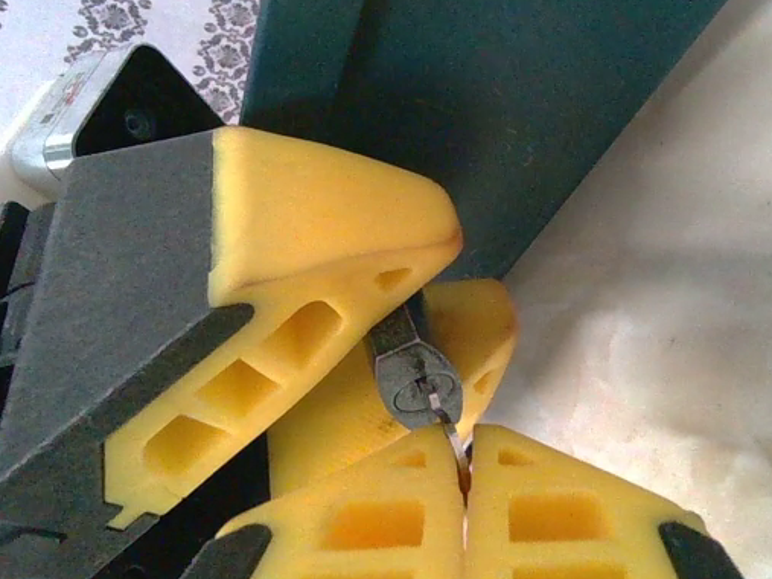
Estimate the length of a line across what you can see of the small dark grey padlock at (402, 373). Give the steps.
True span: about 1.2 cm
Edges: (378, 384), (443, 355)
Apparent span = sqrt((443 - 378)^2 + (384 - 355)^2) = 71 px
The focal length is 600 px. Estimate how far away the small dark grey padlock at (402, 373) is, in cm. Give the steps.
Depth = focal length * true span / apparent span = 600 * 1.2 / 71 = 10.1 cm
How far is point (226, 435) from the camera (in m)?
0.083
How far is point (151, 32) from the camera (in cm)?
73.2
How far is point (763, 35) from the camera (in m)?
0.117
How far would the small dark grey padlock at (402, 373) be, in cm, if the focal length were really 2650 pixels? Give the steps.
Depth = focal length * true span / apparent span = 2650 * 1.2 / 71 = 44.8 cm
